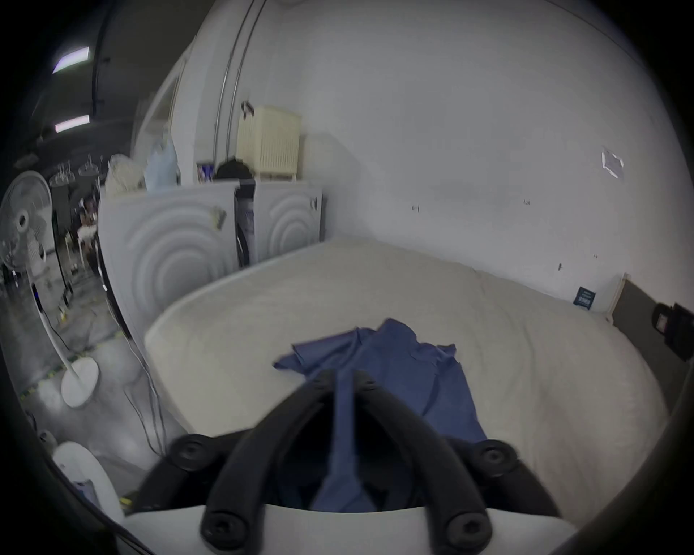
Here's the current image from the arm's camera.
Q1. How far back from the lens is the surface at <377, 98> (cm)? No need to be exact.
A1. 98cm, roughly.

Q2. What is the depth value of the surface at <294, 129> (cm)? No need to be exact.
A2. Roughly 113cm.

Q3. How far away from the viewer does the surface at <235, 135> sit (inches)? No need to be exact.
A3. About 51in.

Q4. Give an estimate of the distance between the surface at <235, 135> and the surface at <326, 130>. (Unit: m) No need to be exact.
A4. They're about 0.81m apart.

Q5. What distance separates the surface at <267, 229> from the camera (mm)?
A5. I'd estimate 940mm.

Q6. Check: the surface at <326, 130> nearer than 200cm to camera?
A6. yep

